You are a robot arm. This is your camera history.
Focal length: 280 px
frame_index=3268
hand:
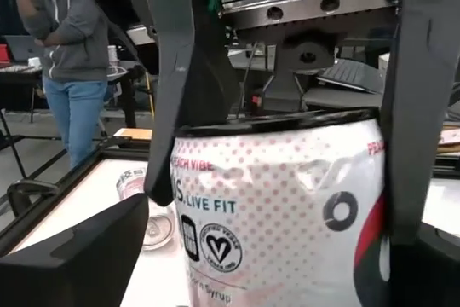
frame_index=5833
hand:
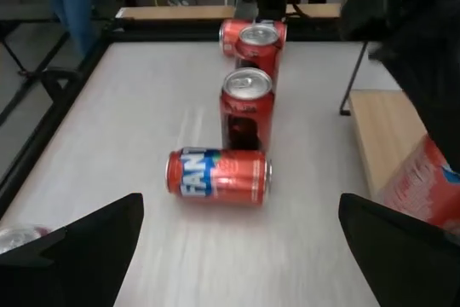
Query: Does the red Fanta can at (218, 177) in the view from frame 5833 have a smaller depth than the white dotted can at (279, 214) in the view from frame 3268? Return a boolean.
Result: False
